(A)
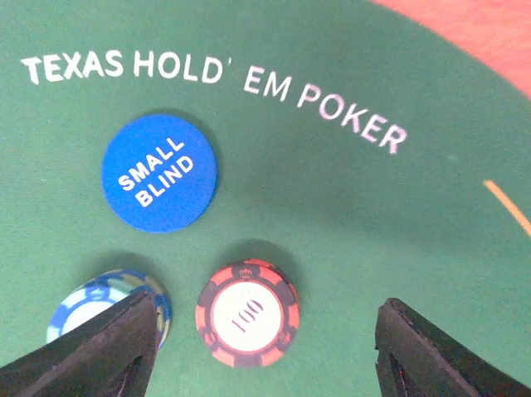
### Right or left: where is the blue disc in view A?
left

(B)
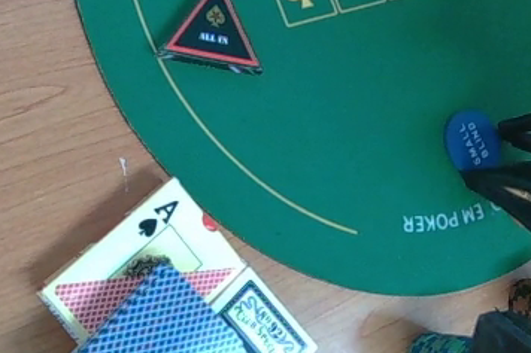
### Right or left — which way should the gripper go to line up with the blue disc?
right

